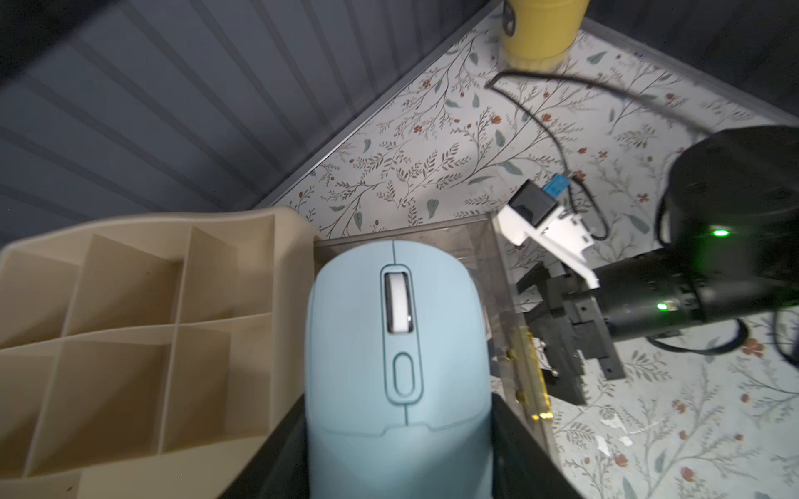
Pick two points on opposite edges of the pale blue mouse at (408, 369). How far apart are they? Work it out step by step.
Physical size ≈ 5.2 cm
Edge pixels: (304, 369), (488, 369)
Apparent size = 488 - 304 = 184 px
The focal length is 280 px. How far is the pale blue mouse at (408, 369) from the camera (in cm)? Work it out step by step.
Distance = focal length * physical size / apparent size = 280 * 5.2 / 184 = 7.9 cm
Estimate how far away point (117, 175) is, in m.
0.359
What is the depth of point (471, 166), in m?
0.433
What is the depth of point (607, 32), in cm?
46.0
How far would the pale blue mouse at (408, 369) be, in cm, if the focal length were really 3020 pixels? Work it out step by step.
Distance = focal length * physical size / apparent size = 3020 * 5.2 / 184 = 85.3 cm
